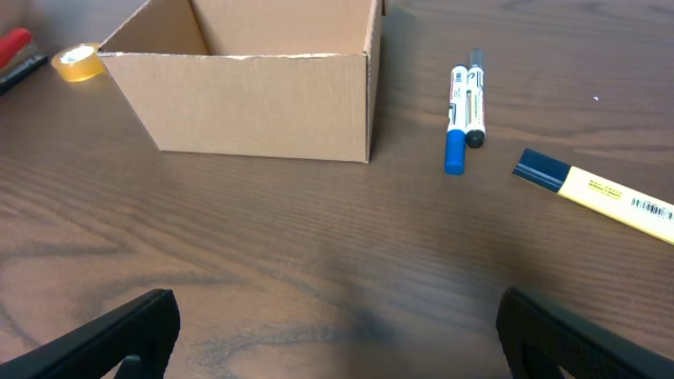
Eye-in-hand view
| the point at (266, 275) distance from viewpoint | 9 in |
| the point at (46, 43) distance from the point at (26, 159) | 10 in |
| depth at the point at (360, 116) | 10 in |
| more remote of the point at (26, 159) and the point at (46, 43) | the point at (46, 43) |
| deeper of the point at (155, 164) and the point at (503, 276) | the point at (155, 164) |
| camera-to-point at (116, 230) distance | 10 in |
